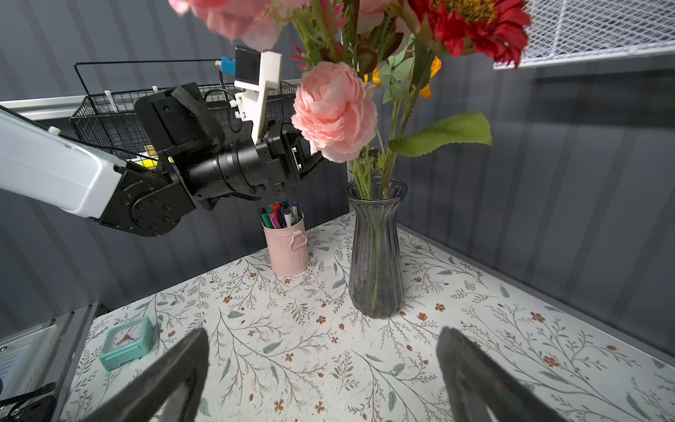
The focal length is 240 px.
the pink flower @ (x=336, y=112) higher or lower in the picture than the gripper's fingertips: Higher
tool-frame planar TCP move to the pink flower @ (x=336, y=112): Right by 0.2 inches, up by 2.6 inches
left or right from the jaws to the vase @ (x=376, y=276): Right
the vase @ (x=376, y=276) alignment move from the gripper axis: Right by 3.1 inches, down by 7.1 inches
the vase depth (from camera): 15.3 inches
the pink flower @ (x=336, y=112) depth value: 7.4 inches
